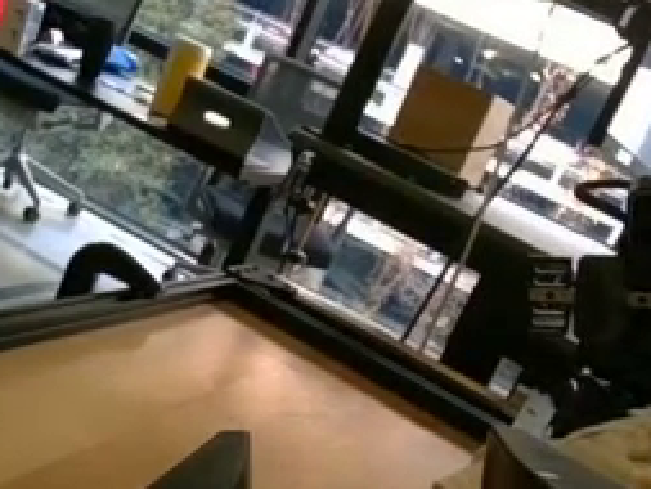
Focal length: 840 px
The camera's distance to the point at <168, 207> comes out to 349.6 centimeters.
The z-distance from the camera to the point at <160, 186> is 349.1 centimeters.
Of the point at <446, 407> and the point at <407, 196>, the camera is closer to the point at <446, 407>.
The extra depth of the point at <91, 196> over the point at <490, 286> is 253.7 centimeters.
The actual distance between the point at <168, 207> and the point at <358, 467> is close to 300.9 centimeters.
